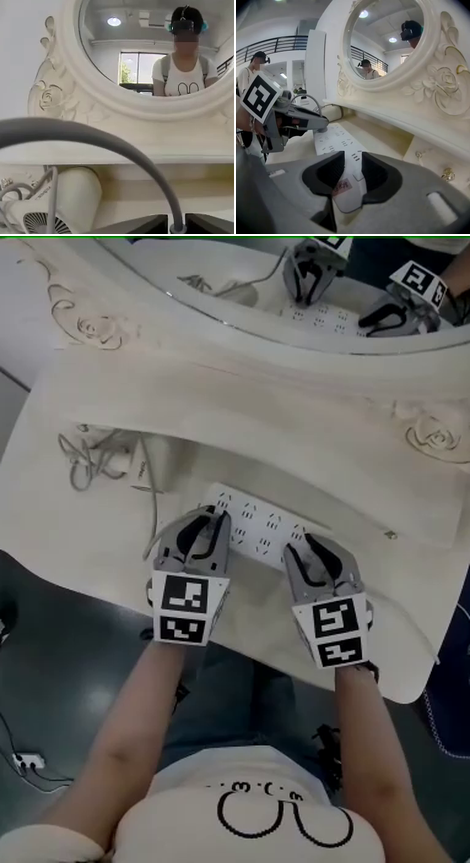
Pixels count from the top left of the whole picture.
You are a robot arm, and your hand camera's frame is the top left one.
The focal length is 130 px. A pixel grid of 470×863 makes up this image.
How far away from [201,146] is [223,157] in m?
0.112

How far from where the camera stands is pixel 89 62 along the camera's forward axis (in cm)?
32.0

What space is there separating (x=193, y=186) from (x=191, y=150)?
0.107 meters

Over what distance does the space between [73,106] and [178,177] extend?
29.2cm

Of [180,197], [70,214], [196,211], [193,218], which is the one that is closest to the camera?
[193,218]

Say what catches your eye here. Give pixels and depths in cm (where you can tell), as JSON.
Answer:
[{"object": "white hair dryer", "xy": [62, 204], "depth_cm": 11.4}, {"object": "round carved mirror", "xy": [165, 22]}]

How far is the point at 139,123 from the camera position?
11.11 inches

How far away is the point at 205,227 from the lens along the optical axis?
48 mm

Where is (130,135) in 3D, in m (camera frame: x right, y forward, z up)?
(0.028, 0.288, -0.040)

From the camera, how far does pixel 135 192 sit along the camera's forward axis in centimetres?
22.4

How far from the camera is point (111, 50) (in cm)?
401.9

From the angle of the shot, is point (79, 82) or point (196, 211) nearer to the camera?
point (196, 211)

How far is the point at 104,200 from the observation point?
0.211 metres

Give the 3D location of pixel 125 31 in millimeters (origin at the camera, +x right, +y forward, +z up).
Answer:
(61, 3830, 2544)

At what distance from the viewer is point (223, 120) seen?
227 millimetres

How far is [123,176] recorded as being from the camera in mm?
281

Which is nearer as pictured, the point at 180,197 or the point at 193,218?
the point at 193,218

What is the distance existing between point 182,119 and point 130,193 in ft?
0.615
